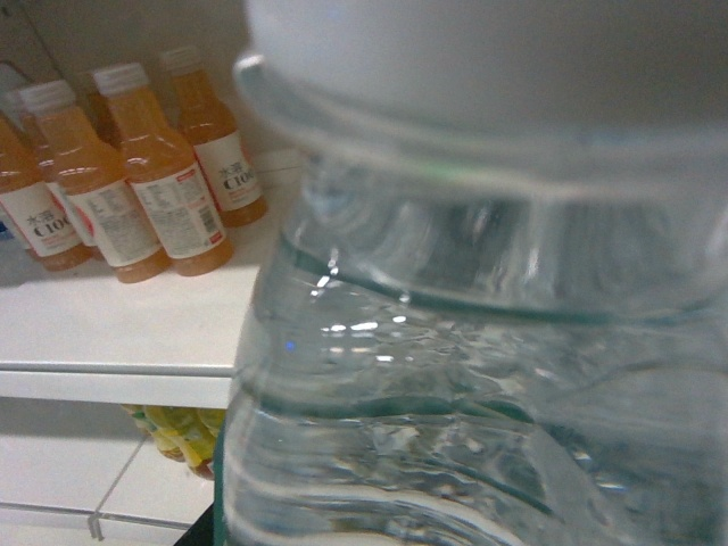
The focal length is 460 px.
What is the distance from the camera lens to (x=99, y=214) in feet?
1.419

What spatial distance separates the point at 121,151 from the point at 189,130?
0.075 meters

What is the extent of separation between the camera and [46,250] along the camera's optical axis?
532 mm

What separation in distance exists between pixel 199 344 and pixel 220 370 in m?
0.045

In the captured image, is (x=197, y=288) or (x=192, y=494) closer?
(x=197, y=288)

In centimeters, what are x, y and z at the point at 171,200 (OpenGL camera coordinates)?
(-18.7, 7.9, -41.7)

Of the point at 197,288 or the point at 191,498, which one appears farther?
the point at 191,498

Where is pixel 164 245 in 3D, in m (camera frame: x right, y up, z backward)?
(-0.209, 0.041, -0.451)

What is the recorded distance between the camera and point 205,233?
441mm

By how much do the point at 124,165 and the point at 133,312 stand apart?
14.0cm

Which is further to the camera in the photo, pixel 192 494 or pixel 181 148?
pixel 192 494

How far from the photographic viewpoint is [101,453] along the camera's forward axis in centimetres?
70.8

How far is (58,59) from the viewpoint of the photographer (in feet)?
1.923

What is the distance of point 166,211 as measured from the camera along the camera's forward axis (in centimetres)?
42.2

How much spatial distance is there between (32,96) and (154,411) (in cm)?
34.6

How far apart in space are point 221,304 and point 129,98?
195mm

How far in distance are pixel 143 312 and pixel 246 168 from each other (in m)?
0.189

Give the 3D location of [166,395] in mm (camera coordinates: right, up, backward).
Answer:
(-168, -89, -368)

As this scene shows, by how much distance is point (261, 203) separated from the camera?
1.761ft

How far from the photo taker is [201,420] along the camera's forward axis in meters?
0.538

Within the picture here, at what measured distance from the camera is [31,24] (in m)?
0.569
